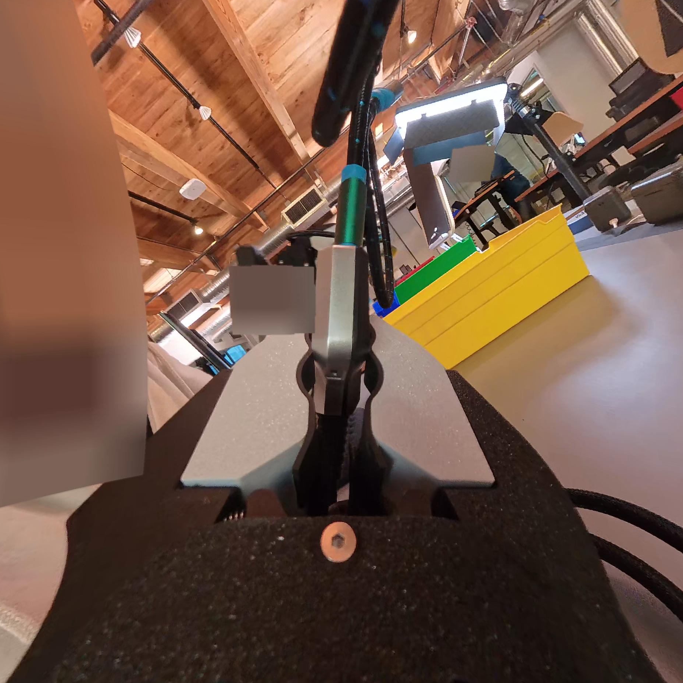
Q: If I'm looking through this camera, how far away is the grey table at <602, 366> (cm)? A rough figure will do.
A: 23
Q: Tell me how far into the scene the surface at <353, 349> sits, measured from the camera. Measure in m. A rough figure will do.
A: 0.09
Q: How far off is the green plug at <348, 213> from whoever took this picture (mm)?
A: 103
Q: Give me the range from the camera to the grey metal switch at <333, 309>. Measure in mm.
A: 90
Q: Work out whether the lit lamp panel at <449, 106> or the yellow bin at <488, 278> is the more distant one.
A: lit lamp panel
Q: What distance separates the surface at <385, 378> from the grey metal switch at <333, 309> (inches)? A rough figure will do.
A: 1
